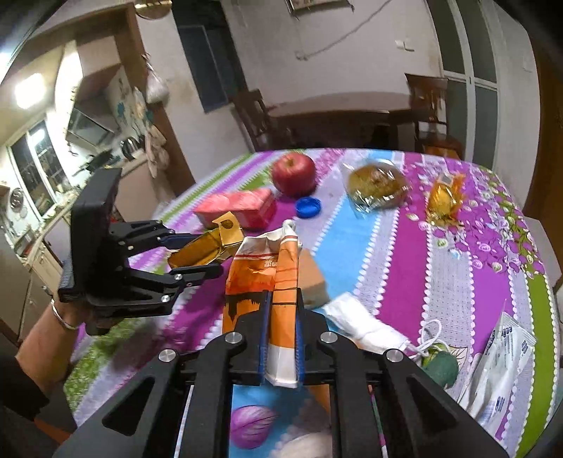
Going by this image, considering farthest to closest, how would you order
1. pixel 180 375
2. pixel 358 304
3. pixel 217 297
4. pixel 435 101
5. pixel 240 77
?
1. pixel 240 77
2. pixel 435 101
3. pixel 217 297
4. pixel 358 304
5. pixel 180 375

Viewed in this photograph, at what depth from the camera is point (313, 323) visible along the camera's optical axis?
0.091 metres

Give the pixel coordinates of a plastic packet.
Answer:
[499,366]

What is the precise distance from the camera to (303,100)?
4.946 ft

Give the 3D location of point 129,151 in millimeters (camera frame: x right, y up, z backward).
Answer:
(-1296, 764, -1413)

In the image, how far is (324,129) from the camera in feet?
3.518

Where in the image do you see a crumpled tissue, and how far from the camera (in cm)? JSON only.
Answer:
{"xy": [362, 324], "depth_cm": 15.8}

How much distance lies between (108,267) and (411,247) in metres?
0.322

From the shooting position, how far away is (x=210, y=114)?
5.105ft

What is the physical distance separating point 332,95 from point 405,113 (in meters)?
1.026

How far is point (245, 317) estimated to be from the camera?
3.73 inches

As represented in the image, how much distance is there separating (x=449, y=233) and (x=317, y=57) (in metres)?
2.255

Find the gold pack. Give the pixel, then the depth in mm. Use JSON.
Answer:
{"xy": [207, 246], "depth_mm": 224}

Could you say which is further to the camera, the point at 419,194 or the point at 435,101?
the point at 435,101

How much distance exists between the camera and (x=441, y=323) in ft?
0.479

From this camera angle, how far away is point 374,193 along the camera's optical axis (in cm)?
28.2

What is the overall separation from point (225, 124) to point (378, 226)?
1.900 metres

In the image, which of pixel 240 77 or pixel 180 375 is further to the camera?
pixel 240 77

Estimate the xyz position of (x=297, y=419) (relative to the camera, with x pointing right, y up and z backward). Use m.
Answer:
(0.013, -0.136, -0.124)

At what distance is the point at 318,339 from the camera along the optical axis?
0.078 meters
